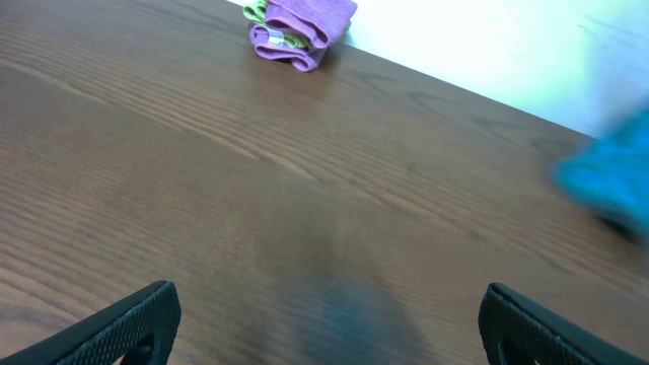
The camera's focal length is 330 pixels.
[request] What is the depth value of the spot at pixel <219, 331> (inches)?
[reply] 8.2 inches.
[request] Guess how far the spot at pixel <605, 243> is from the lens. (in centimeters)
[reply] 38.2 centimeters.
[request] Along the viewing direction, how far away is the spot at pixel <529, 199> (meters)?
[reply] 0.404 meters.
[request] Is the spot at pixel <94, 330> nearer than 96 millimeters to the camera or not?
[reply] Yep.
